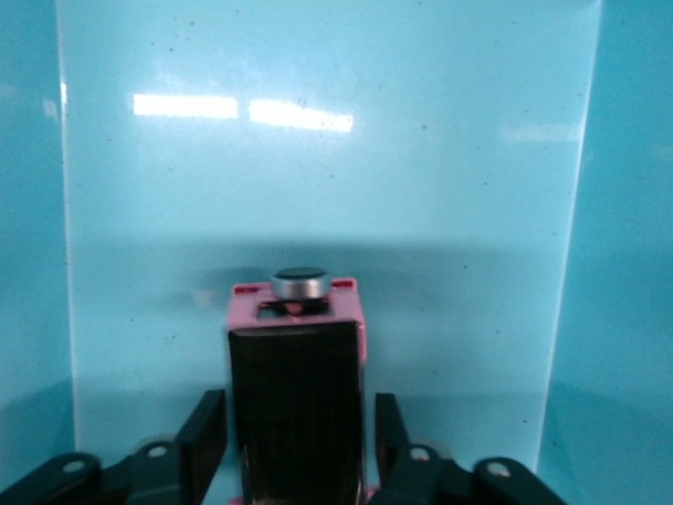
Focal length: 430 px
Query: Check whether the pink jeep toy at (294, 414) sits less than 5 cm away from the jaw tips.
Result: yes
